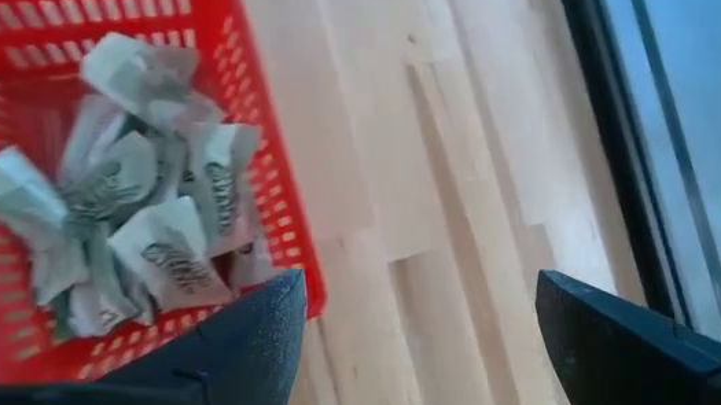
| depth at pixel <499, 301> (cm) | 27.0 |
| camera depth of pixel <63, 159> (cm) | 19.8 |
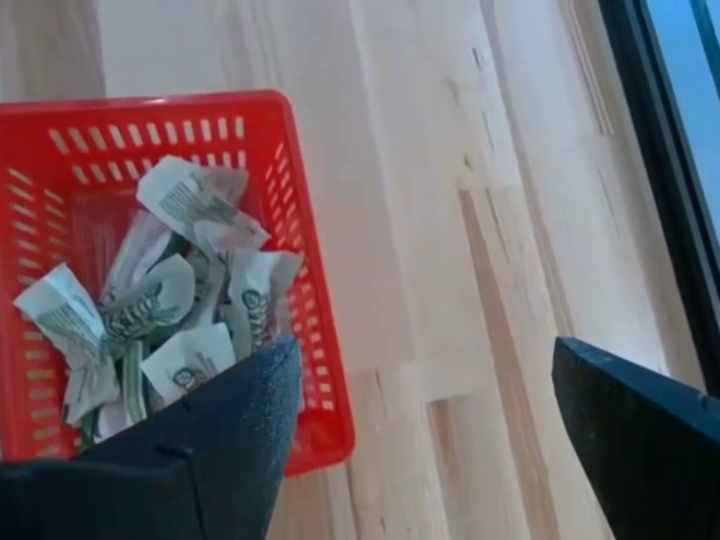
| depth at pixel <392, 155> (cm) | 27.6 |
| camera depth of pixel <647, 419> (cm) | 7.2 |
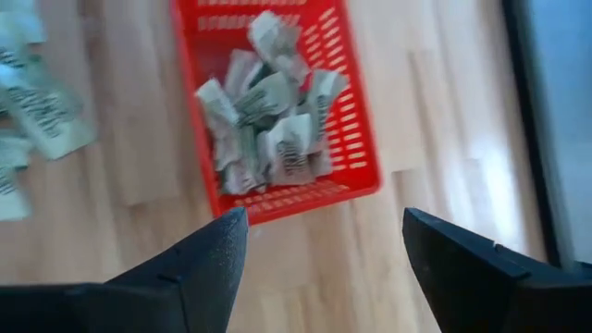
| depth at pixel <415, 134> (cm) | 28.5 |
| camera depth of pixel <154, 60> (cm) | 21.2 |
